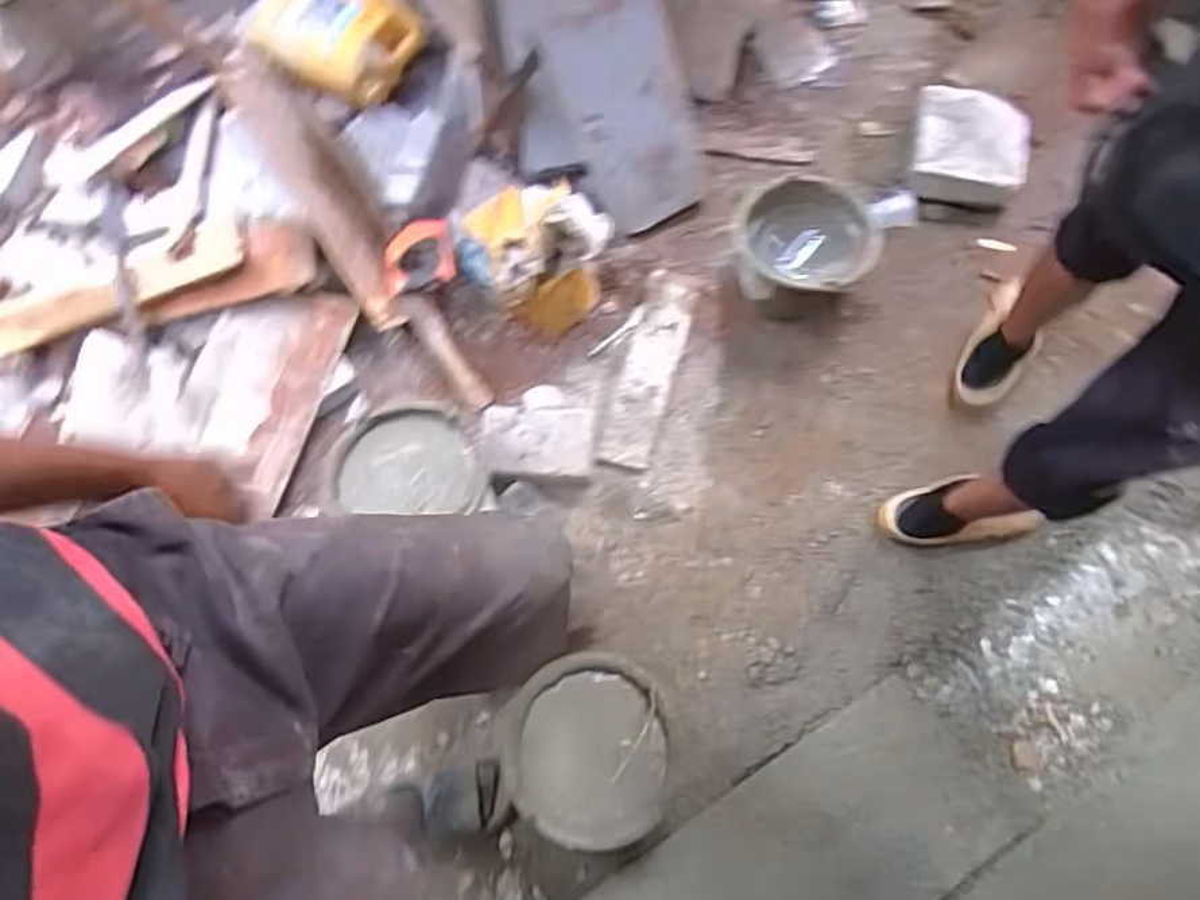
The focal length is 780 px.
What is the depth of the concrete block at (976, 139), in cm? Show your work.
Edges: (911, 138), (1030, 156)
Actual span ≈ 25.1 cm
Apparent span = √((1030 - 911)² + (156 - 138)²) = 120 px
Distance = focal length · actual span / apparent span = 780 · 25.1 / 120 = 163.2 cm
